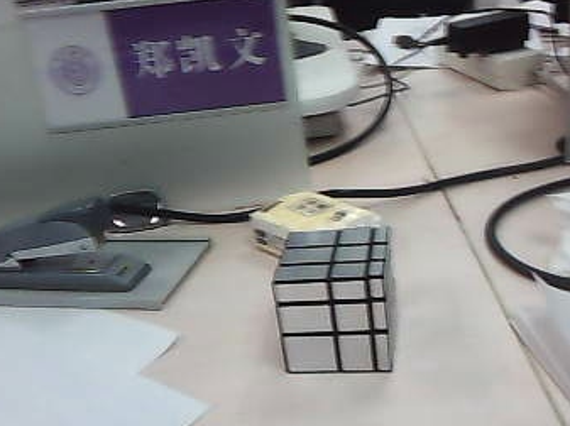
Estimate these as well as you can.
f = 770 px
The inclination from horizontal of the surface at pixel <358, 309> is 86 deg.
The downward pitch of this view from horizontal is 24 deg.
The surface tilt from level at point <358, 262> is 1 deg.
